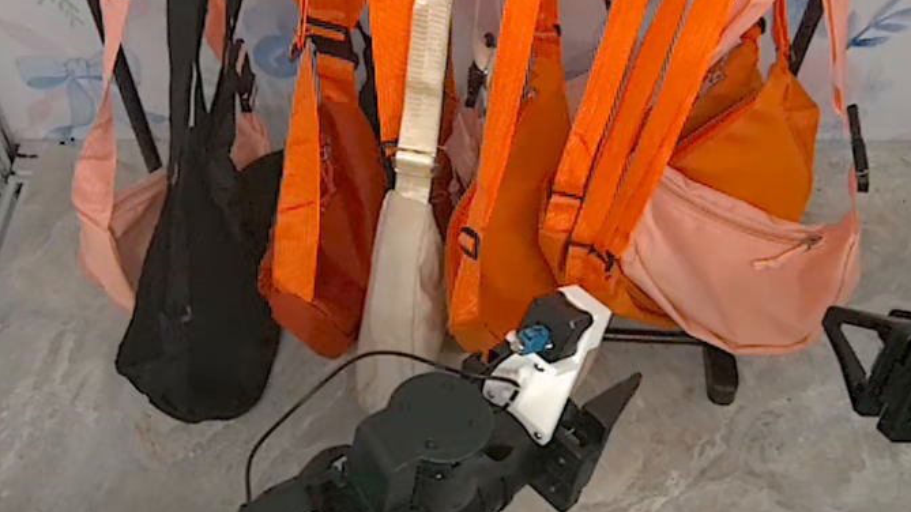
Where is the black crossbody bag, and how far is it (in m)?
(198, 312), 0.843 m
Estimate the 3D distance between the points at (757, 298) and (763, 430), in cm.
13.7
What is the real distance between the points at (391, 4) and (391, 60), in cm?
4.6
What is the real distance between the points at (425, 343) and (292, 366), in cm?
21.6
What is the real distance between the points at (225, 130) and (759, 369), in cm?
58.6
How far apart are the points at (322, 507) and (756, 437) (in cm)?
56.1
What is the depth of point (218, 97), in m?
0.868
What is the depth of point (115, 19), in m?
0.795
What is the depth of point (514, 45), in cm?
76.3
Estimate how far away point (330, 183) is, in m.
1.019
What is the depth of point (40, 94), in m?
1.212
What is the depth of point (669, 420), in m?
1.004
